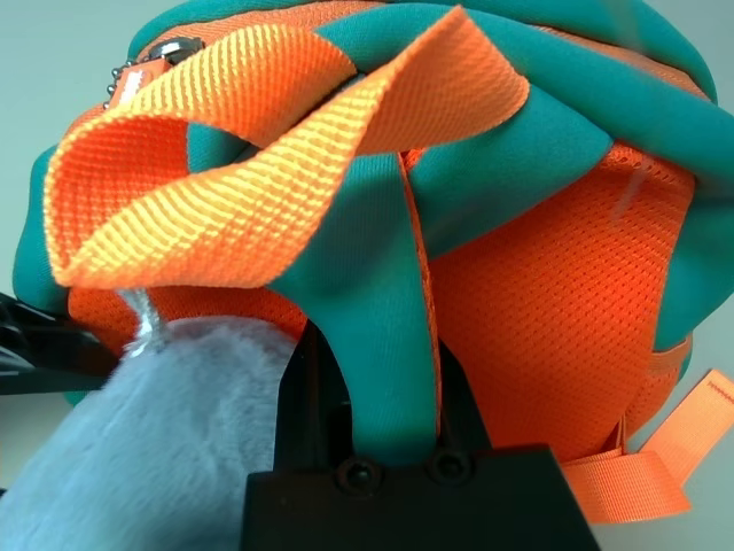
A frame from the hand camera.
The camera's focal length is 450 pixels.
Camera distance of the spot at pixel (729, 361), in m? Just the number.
0.265
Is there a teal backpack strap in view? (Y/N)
Y
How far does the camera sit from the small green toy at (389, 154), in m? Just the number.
Small green toy not found
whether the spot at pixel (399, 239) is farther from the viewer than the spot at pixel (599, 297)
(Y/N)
N
